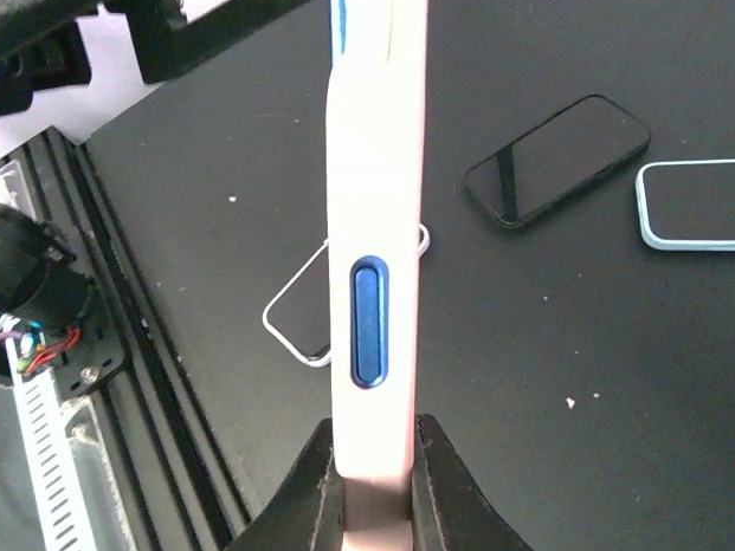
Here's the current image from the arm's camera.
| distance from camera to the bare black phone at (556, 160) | 39 cm |
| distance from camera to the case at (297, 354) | 37 cm |
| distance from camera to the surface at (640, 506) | 28 cm |
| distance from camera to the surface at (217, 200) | 49 cm |
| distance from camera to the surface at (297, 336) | 38 cm |
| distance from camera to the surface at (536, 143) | 41 cm |
